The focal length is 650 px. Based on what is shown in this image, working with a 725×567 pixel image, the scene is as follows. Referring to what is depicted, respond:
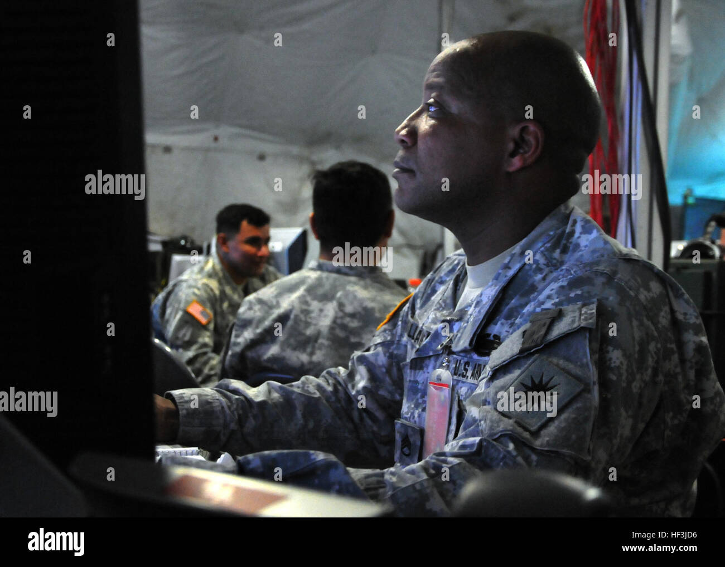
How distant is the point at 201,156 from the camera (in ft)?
19.6

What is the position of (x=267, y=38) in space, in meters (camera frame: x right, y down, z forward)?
(-0.66, -1.71, 4.54)

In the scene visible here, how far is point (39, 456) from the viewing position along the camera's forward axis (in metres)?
0.40

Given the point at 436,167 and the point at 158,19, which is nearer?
the point at 436,167

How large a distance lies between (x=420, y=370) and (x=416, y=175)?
0.31 metres

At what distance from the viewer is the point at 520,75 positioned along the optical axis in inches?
39.0

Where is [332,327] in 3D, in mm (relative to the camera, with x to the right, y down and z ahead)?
(-88, 131, 1931)

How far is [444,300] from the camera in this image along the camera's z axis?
3.67 ft

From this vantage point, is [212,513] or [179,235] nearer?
[212,513]

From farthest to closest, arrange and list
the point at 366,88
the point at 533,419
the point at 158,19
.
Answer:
1. the point at 366,88
2. the point at 158,19
3. the point at 533,419

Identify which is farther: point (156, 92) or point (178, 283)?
point (156, 92)

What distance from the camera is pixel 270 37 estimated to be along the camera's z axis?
4.52 meters

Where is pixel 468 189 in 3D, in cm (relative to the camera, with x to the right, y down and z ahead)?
(17, -15, 103)

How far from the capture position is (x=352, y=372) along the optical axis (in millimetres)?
1171

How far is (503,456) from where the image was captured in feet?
2.29

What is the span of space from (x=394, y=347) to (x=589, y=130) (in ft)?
1.60

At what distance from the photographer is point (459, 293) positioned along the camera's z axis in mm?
1131

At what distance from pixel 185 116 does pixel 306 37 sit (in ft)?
5.46

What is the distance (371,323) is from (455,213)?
916 millimetres

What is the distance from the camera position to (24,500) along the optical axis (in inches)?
16.8

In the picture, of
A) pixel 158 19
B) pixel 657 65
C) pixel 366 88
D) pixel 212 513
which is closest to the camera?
pixel 212 513

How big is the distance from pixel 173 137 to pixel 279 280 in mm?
4322

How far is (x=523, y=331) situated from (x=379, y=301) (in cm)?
115
